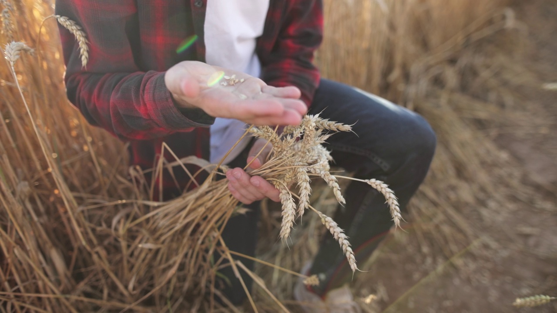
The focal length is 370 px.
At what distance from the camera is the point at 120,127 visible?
82 centimetres

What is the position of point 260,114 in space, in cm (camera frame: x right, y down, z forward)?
(-3, -7, 58)

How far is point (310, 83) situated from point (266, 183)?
1.45 feet

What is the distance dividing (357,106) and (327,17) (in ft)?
2.16

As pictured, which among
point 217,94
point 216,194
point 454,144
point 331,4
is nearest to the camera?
point 217,94

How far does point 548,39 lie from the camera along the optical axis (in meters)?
2.87

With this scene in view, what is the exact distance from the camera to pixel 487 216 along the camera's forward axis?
171 cm

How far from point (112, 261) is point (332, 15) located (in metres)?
1.28

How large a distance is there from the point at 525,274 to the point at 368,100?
1.02 metres

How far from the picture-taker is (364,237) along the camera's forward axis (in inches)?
44.4

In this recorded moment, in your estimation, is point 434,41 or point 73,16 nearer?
point 73,16

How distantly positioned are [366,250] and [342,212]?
0.46 ft

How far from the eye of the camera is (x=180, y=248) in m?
1.02

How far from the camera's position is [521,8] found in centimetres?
312

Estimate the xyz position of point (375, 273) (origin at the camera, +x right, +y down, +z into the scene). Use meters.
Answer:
(0.39, 0.48, 1.49)

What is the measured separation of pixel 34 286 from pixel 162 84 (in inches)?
27.6

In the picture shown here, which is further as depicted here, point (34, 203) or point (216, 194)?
point (34, 203)

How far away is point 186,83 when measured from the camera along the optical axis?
1.92 feet

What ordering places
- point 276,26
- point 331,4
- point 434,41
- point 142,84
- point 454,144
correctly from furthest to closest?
point 434,41, point 454,144, point 331,4, point 276,26, point 142,84

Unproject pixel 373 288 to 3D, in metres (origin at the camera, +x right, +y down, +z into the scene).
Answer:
(0.37, 0.52, 1.43)

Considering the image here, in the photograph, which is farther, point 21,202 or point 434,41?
point 434,41

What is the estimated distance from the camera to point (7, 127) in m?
0.97

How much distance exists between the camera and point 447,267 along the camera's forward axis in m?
1.51
